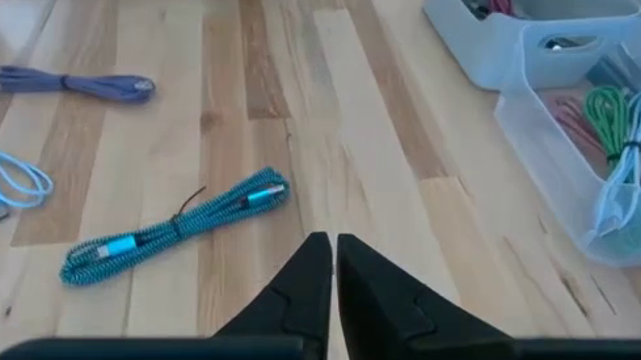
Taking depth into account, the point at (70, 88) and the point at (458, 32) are 390 mm apart.
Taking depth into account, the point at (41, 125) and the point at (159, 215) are 158 mm apart.
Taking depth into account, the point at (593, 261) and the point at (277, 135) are 262 mm apart.
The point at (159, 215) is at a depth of 319 mm.
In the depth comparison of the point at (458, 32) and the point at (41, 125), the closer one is the point at (41, 125).
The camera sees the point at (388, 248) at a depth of 317 mm.
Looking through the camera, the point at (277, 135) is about 384 mm away.
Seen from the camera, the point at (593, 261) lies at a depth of 322 mm.
